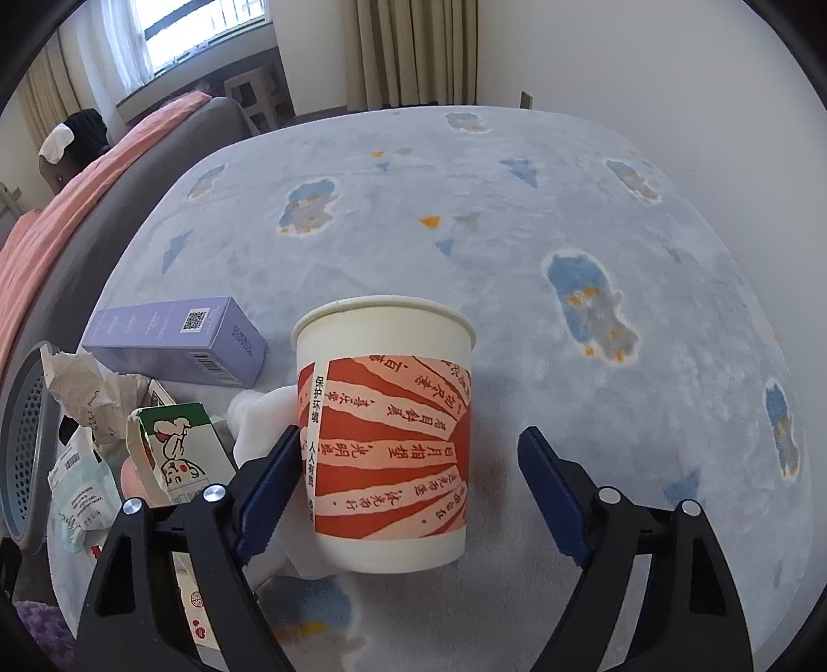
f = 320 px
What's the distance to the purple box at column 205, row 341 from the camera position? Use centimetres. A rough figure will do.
Around 12cm.
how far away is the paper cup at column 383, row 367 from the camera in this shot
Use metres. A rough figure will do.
I'd say 0.09m.
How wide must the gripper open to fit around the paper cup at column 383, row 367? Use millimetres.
I'd say 54mm.
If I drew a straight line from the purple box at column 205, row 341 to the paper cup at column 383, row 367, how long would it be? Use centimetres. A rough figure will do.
9cm
